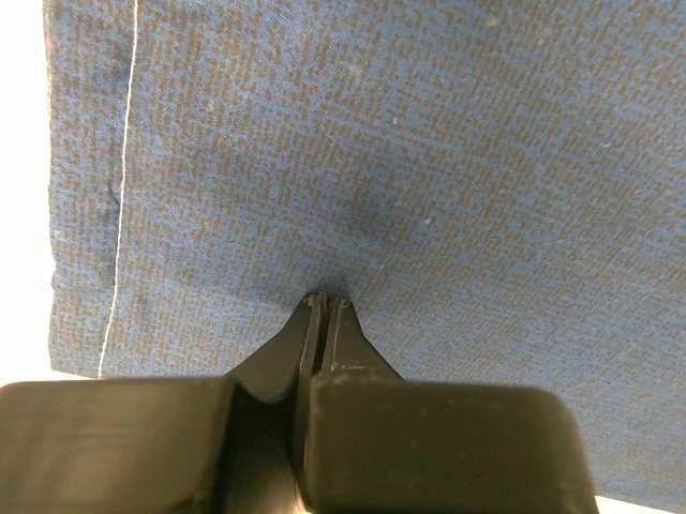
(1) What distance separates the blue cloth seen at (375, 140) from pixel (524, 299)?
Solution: 7.7 cm.
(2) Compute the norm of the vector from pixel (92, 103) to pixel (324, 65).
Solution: 6.0 cm.
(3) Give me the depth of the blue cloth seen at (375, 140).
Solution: 11.3 cm.
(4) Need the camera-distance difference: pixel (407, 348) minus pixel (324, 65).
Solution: 5.5 cm.
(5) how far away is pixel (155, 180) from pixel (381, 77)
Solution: 6.8 cm.
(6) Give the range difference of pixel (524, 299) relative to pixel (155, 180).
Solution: 2.6 cm.
